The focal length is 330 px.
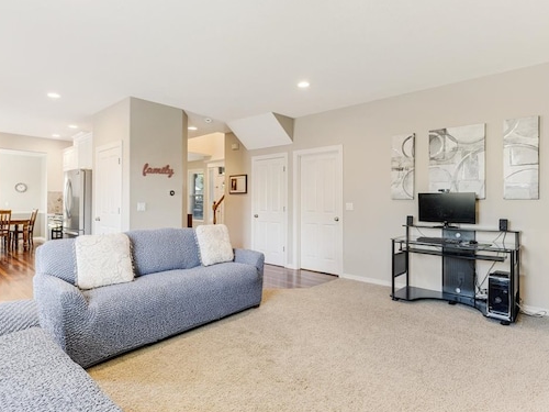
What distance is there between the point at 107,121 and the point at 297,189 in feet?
10.8

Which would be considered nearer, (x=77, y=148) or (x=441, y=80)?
(x=441, y=80)

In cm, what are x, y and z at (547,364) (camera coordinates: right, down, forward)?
(199, 115, 256)

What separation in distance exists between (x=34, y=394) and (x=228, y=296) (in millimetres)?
2109

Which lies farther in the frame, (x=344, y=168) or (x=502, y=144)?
(x=344, y=168)

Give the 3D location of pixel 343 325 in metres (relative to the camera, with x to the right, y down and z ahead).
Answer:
(0.64, 1.13, 3.21)

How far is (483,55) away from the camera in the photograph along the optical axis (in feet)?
10.9

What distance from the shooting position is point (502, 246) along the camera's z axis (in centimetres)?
378

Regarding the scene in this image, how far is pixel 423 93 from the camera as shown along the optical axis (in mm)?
4352

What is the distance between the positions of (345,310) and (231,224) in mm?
3670

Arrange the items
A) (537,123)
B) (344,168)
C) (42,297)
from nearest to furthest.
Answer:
(42,297)
(537,123)
(344,168)

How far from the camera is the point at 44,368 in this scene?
135 centimetres

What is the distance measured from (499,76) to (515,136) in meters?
0.72

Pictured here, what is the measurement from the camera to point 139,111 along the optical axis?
181 inches

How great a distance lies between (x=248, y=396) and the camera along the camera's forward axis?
6.72ft

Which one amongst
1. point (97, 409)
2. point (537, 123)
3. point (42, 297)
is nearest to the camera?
point (97, 409)

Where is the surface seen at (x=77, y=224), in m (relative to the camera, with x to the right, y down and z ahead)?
(-3.31, 0.31, 5.37)

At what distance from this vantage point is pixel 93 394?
1.21 m

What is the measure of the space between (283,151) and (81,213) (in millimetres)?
3566

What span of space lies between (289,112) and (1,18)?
3.78 meters

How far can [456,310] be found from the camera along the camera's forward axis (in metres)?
3.72

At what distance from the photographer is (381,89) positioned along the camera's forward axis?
4.31 meters

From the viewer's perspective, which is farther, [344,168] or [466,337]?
[344,168]
